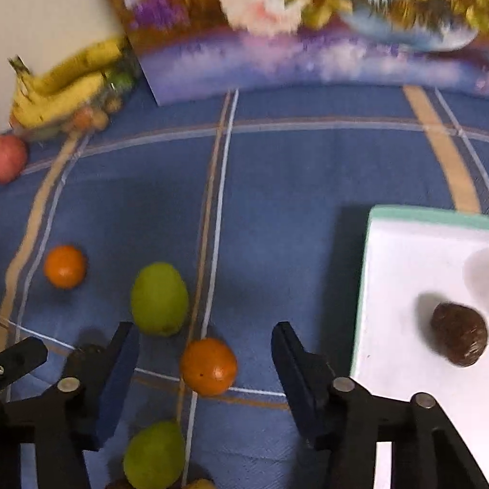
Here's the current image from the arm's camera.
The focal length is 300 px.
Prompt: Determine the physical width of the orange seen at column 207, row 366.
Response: ~3.5 cm.

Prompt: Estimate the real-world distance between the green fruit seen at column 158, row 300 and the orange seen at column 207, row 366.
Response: ~5.2 cm.

